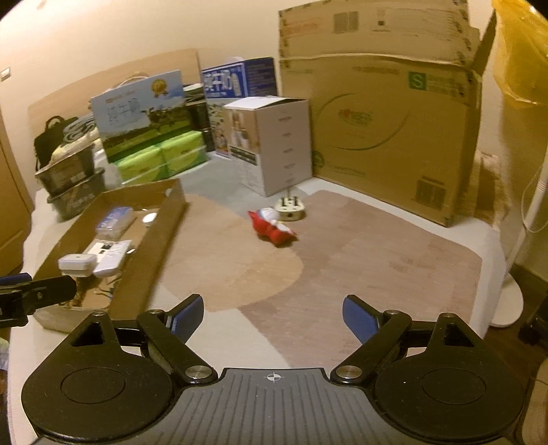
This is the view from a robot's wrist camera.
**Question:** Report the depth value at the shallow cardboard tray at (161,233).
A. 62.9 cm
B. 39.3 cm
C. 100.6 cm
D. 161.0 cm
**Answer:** B. 39.3 cm

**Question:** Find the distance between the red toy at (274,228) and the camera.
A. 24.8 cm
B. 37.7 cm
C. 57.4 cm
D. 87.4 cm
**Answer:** B. 37.7 cm

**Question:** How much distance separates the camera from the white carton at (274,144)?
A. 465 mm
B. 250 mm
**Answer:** A. 465 mm

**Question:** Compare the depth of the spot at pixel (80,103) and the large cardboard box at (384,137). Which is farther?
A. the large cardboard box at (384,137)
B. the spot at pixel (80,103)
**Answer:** B. the spot at pixel (80,103)

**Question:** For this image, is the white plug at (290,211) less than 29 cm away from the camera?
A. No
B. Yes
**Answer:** A. No

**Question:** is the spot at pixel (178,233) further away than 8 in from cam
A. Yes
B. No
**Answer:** A. Yes

